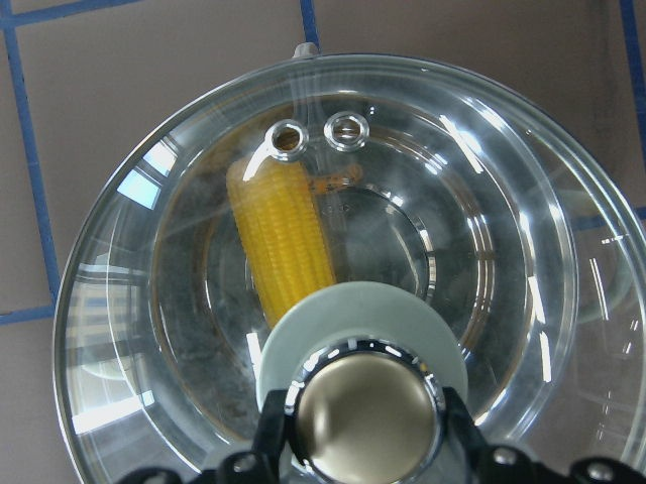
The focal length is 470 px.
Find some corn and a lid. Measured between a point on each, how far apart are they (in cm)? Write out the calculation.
Corn: pixel (273, 204), depth ~ 25.9 cm
Lid: pixel (317, 173), depth ~ 25.9 cm
Difference in the image plane ~ 3.0 cm
Depth difference = 25.9 - 25.9 = 0.0 cm
Straight-line distance = sqrt(difference in the image plane**2 + depth difference**2) = sqrt(3.0**2 + 0.0**2) = 3.0 cm
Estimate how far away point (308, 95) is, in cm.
21.2
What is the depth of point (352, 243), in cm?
28.4
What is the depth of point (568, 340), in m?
0.229
